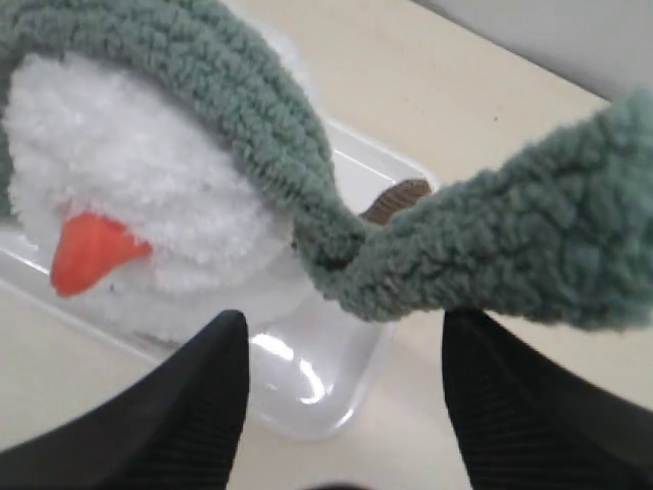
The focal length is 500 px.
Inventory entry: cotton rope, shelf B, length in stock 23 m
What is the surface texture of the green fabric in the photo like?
Fuzzy and nubby
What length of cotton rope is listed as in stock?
The entry lists 23 m of cotton rope in stock.
Depth to the surface at (454, 51), please. [millimetres] Just the number.
404
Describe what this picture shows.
A fluffy white plush toy with an orange-red nose and a fuzzy green scarf lies on a white tray, with two black gripper fingers in the foreground.
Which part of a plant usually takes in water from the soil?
The roots
